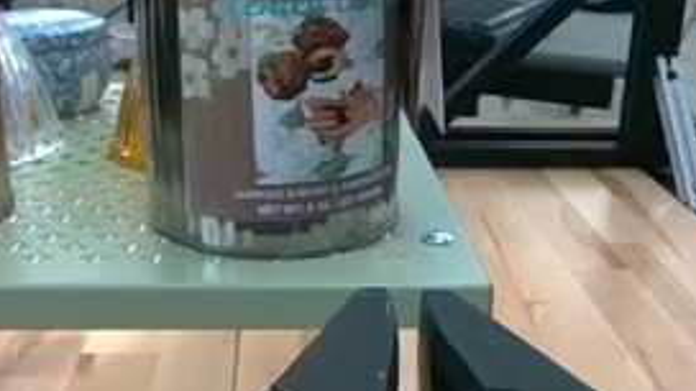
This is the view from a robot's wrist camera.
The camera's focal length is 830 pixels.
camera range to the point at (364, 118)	23.3 centimetres
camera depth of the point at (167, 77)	23.0 centimetres
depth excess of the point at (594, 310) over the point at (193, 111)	30.2 centimetres
